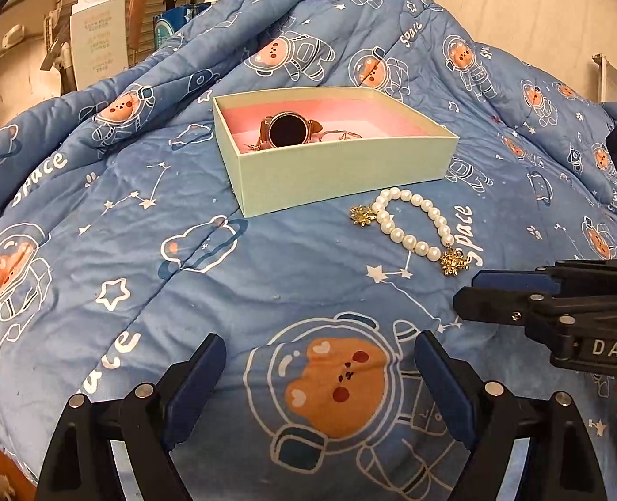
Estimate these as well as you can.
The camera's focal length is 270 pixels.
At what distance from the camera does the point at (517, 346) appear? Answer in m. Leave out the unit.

0.119

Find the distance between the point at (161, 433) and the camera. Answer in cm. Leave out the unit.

5.4

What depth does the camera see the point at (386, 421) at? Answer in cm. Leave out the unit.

9.1

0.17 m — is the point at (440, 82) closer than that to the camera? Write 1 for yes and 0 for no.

0

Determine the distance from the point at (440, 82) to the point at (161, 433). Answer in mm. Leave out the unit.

525

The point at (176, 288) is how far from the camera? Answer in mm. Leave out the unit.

131

